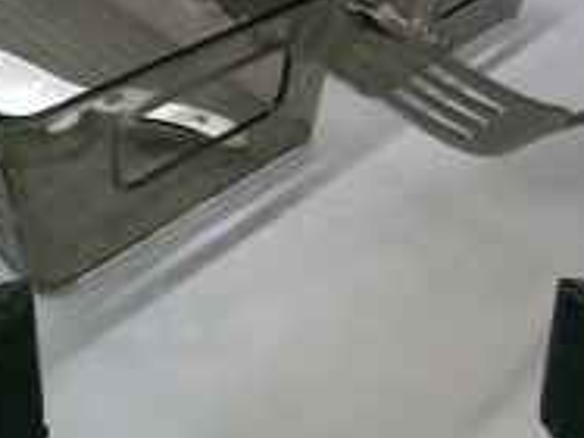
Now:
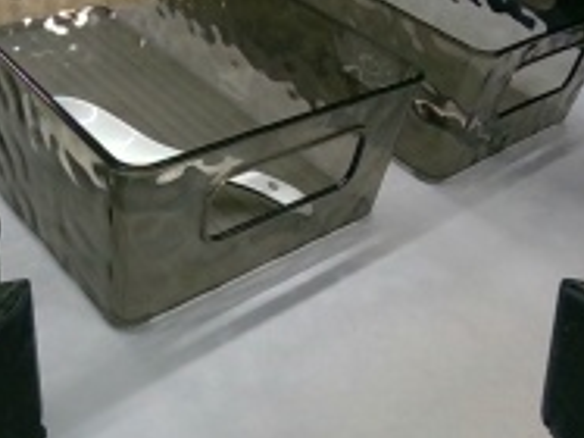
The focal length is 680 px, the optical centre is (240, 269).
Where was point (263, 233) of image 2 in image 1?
[192, 171]
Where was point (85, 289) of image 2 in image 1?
[3, 255]
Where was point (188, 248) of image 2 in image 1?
[105, 199]
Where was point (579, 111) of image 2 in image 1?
[530, 1]
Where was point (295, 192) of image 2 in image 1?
[225, 123]
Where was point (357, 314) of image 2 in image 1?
[302, 249]
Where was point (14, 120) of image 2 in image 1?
out of view
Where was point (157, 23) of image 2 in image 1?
out of view
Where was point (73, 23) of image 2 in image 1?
out of view
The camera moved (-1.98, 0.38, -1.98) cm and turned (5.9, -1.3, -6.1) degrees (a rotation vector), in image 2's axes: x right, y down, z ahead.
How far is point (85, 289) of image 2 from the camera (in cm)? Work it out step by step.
Same point in image 1: (3, 255)
Lens distortion: small
Without the rotation = (3, 255) rotated by (-5.9, 1.3, 6.1) degrees = (19, 301)
Parallax in x = 19 - 85 = -66 px
Pixels from centre = 19 - 240 = -221 px
Depth = (focal length * move right - pixels from centre * move ahead) / parallax = (680 * (-1.98) - (-221) * (-1.98)) / (-66) = (-1346.4 - 437.58) / (-66) = -1783.98 / (-66) = 27.0 cm
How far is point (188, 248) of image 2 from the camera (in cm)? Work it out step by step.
Same point in image 1: (105, 199)
Lens distortion: small
Without the rotation = (105, 199) rotated by (-5.9, 1.3, 6.1) degrees = (126, 256)
Parallax in x = 126 - 188 = -62 px
Pixels from centre = 126 - 240 = -114 px
Depth = (focal length * move right - pixels from centre * move ahead) / parallax = (680 * (-1.98) - (-114) * (-1.98)) / (-62) = (-1346.4 - 225.72) / (-62) = -1572.12 / (-62) = 25.4 cm
